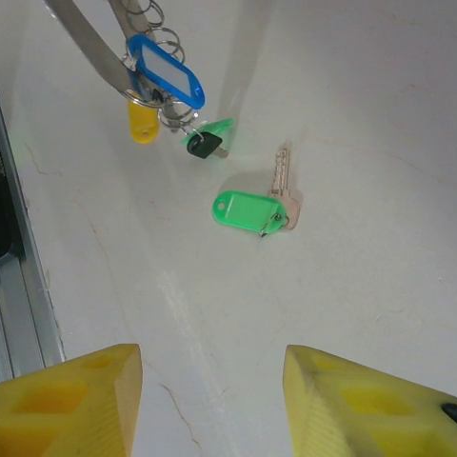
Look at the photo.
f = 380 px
<question>For the small silver key at x=280, y=192 to come in line with the fixed gripper, does it have to move right?
a: Yes b: No</question>
<answer>b</answer>
<question>In image terms, is the needed movement of the green key at x=261, y=214 to the left or to the right to align it with the gripper?
a: left b: right</question>
<answer>a</answer>
